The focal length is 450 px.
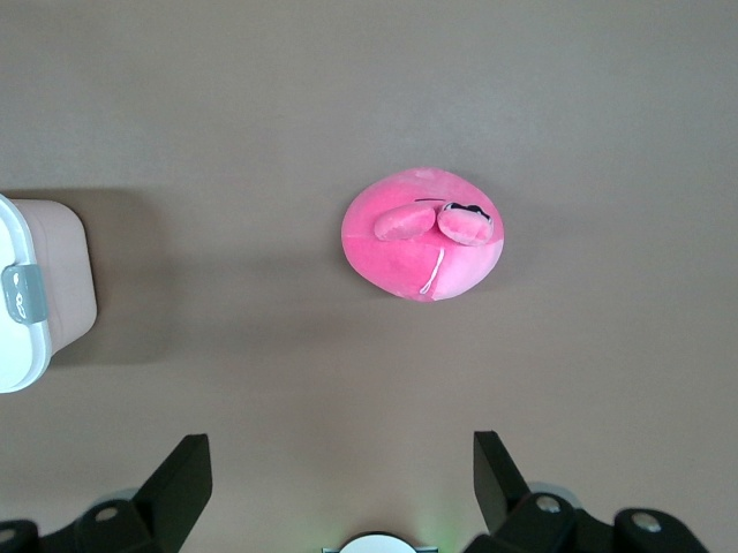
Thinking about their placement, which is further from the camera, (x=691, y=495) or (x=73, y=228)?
(x=691, y=495)

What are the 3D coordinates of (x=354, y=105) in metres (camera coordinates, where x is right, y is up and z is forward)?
(-0.022, 0.222, 0.572)

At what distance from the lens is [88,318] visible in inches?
23.48

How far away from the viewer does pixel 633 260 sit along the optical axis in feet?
1.971

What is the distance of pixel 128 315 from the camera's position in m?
0.644

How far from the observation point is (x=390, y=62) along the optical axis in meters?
0.559

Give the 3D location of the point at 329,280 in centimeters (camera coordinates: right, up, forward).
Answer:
(-5.9, -0.3, 62.3)

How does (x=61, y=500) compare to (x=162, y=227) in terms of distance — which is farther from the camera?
(x=61, y=500)

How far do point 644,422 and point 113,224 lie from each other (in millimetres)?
813

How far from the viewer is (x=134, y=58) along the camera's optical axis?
0.568 metres

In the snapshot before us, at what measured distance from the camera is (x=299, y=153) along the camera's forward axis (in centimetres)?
58.7

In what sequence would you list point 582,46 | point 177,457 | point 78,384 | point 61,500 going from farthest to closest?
point 61,500
point 78,384
point 582,46
point 177,457

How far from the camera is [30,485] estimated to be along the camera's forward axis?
714 millimetres

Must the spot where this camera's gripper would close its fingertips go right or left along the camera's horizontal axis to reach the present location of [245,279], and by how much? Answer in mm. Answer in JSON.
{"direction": "left", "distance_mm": 167}

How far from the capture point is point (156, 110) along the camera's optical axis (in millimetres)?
582

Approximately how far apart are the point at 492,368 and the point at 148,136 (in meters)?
0.572

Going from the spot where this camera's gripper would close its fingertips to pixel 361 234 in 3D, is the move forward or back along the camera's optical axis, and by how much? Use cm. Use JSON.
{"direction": "forward", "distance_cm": 33.6}

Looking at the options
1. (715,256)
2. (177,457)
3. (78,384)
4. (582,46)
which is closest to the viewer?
(177,457)

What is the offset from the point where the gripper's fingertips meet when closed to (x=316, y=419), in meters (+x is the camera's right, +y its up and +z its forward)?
(-0.072, -0.153, 0.507)

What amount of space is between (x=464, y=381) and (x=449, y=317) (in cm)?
10.1

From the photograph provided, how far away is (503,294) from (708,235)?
28.0 cm

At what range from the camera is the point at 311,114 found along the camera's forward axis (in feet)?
1.890

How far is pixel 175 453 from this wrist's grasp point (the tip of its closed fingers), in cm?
5.7

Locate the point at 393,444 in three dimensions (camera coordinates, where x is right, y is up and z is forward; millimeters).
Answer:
(33, -251, 674)

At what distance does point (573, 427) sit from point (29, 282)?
0.716 m

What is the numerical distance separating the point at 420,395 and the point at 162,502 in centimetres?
56.6

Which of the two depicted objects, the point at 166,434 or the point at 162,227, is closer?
the point at 162,227
